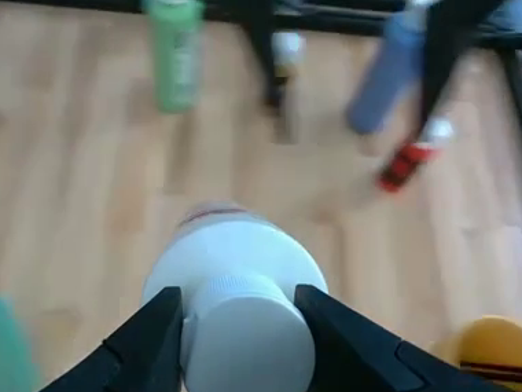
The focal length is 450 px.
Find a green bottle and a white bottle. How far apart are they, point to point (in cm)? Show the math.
Green bottle: at (175, 11), depth ~ 42.1 cm
White bottle: at (236, 263), depth ~ 10.8 cm
Gap in the image plane ~ 21.9 cm
Depth gap = 42.1 - 10.8 = 31.3 cm
Straight-line distance = sqrt(gap in the image plane**2 + depth gap**2) = sqrt(21.9**2 + 31.3**2) = 38.2 cm
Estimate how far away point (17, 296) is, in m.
0.434
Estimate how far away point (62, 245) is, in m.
0.460
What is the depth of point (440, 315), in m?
0.449
